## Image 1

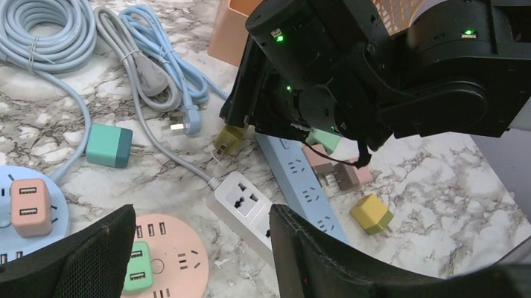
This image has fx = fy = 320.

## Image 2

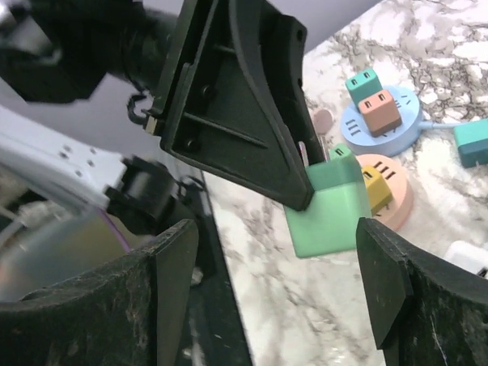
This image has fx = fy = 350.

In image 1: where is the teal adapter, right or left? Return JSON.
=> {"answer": "left"}
